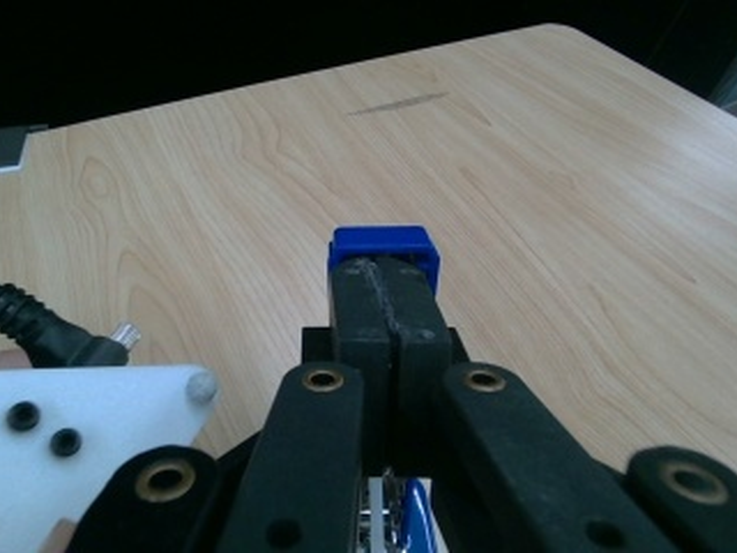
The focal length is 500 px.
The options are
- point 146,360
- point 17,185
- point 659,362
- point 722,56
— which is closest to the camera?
point 146,360

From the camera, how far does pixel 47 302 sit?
9.68 inches

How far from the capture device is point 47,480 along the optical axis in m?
0.066

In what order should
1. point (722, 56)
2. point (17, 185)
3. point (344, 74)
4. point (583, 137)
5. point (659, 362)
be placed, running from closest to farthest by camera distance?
1. point (659, 362)
2. point (17, 185)
3. point (583, 137)
4. point (344, 74)
5. point (722, 56)

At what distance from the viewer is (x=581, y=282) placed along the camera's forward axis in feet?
0.936

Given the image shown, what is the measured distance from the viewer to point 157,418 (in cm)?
6.8

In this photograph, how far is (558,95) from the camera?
1.394 ft

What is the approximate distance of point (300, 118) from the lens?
37.4 cm

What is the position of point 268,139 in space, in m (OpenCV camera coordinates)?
(-0.072, -0.098, 0.353)

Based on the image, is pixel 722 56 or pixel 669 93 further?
pixel 722 56

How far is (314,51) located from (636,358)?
658 millimetres

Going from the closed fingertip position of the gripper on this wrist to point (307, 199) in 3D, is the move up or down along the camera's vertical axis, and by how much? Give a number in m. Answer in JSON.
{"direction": "up", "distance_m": 0.057}

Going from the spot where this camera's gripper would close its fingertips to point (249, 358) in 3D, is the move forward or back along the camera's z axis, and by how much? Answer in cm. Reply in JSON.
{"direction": "forward", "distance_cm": 12.3}

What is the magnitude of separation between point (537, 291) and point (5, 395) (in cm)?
25.5

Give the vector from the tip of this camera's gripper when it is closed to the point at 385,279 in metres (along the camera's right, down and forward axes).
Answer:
(0.003, -0.008, -0.014)

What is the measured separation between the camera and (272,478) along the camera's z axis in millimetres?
54

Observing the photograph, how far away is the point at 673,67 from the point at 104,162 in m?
1.286

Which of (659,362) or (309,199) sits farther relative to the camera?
(309,199)

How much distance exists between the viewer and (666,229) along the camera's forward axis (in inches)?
12.65

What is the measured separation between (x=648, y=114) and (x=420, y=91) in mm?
182

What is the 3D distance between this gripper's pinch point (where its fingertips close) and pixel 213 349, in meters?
0.148

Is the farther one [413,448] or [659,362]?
[659,362]

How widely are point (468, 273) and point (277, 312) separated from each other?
0.353 ft

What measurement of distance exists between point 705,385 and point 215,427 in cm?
22.9

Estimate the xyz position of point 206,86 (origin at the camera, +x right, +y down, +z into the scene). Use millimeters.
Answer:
(-230, -269, 690)

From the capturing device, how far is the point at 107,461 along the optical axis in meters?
0.065

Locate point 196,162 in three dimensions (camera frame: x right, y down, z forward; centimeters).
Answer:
(-11.6, -7.7, 33.0)
